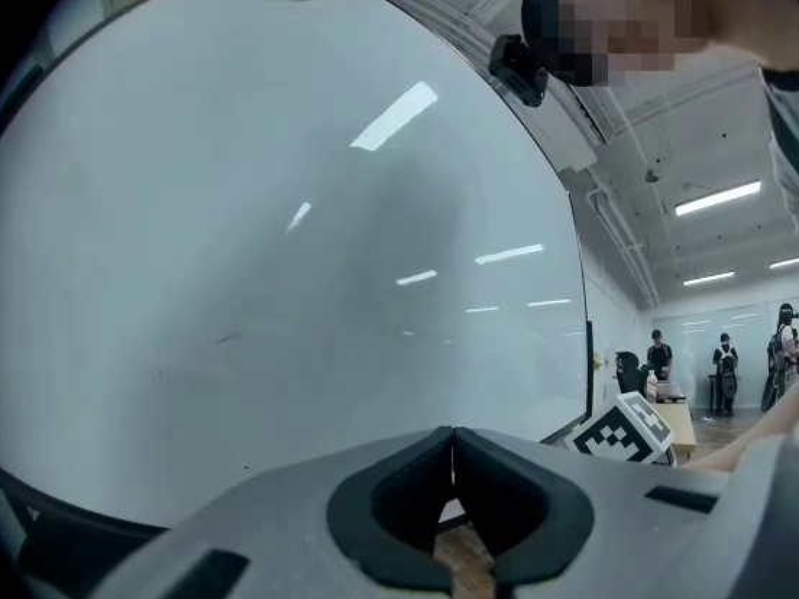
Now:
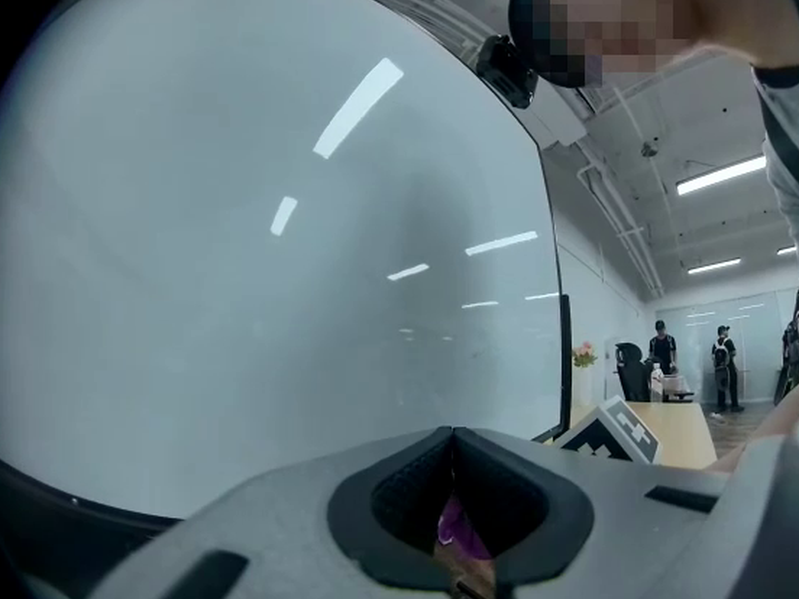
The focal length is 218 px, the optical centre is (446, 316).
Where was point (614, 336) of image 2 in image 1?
[613, 344]
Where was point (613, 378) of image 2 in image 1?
[611, 382]
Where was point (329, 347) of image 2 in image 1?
[520, 364]
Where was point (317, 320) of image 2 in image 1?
[516, 351]
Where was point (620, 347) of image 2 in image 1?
[619, 355]
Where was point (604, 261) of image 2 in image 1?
[605, 274]
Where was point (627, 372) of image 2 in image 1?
[626, 377]
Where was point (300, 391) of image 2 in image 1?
[513, 386]
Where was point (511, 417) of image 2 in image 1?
[567, 401]
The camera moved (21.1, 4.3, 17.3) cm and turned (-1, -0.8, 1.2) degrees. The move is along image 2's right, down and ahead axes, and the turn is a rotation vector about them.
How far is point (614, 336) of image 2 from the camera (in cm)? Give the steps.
Match in image 1: (613, 344)
Lens distortion: too large to triangulate
Estimated depth ~ 262.3 cm
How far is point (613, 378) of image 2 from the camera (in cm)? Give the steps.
Match in image 1: (611, 382)
Lens distortion: too large to triangulate
Estimated depth ~ 229.4 cm
